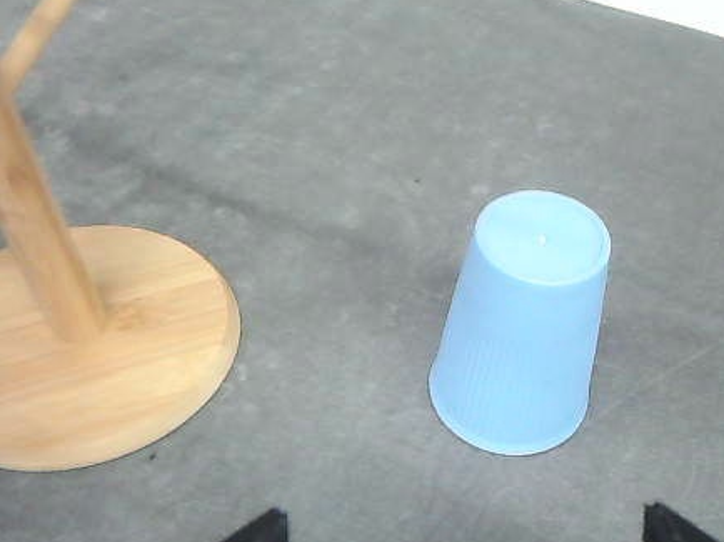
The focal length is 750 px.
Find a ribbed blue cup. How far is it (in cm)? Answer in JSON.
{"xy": [512, 366], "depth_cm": 33.3}
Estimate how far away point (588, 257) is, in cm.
31.0
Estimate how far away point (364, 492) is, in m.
0.35
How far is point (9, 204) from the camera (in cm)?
30.1
